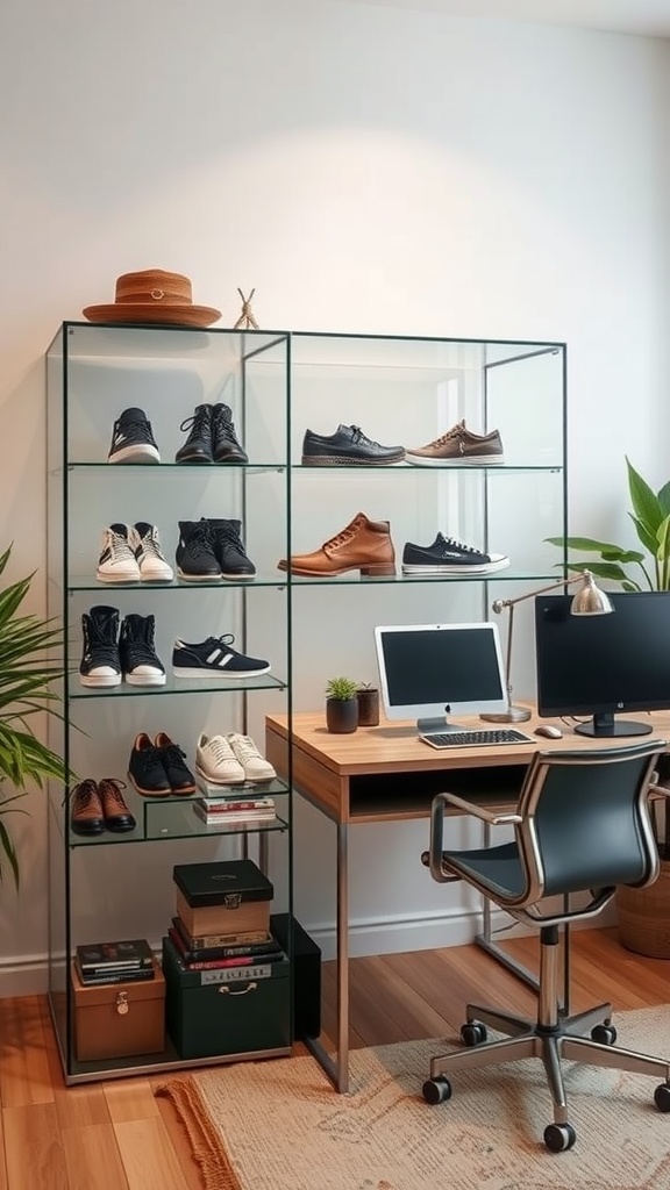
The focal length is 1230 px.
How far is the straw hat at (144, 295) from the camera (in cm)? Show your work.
Edge pixels: (83, 309), (221, 315)
Physical size parallel to the image plane ≈ 36.2 cm
Size in the image = √((221 - 83)² + (315 - 309)²) = 138 px
Depth = focal length · physical size / size in the image = 1230 · 36.2 / 138 = 322.7 cm
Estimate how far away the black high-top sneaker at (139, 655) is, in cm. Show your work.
Edge pixels: (133, 614), (146, 687)
Physical size parallel to the image plane ≈ 20.0 cm
Size in the image = √((146 - 133)² + (687 - 614)²) = 74 px
Depth = focal length · physical size / size in the image = 1230 · 20.0 / 74 = 332.4 cm
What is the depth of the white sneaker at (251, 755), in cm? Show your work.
Edge pixels: (240, 733), (263, 783)
Physical size parallel to the image plane ≈ 14.6 cm
Size in the image = √((263 - 240)² + (783 - 733)²) = 55 px
Depth = focal length · physical size / size in the image = 1230 · 14.6 / 55 = 326.5 cm
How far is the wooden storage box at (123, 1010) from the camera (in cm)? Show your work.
Edge pixels: (154, 959), (154, 1055)
Physical size parallel to the image plane ≈ 24.6 cm
Size in the image = 1055 - 959 = 96 px
Depth = focal length · physical size / size in the image = 1230 · 24.6 / 96 = 315.2 cm
